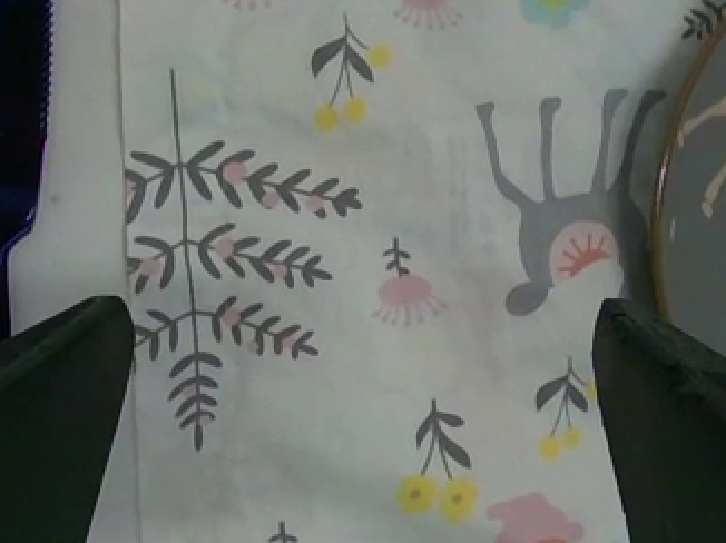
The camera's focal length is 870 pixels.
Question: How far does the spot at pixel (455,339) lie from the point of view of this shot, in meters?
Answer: 0.292

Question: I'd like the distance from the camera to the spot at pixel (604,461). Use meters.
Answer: 0.307

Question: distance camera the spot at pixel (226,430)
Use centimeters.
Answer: 28.1

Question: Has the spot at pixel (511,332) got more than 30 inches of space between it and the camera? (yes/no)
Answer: No

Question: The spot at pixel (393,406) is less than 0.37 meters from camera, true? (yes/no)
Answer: Yes

